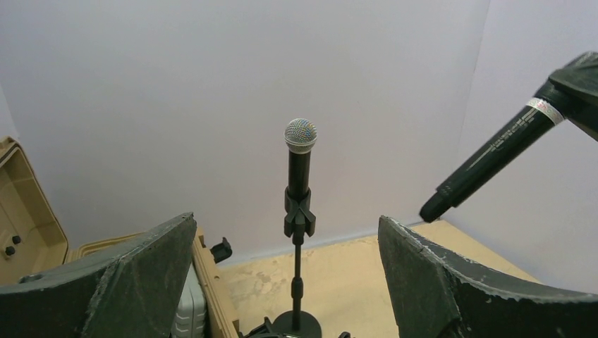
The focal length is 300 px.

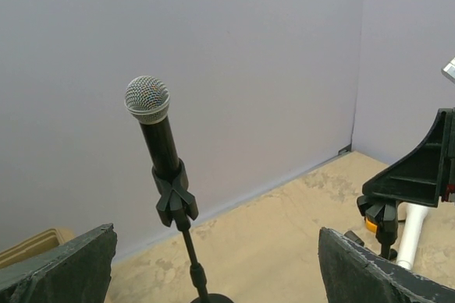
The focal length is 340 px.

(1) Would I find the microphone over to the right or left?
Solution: Left
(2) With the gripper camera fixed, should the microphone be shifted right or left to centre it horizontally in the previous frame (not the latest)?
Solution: Left
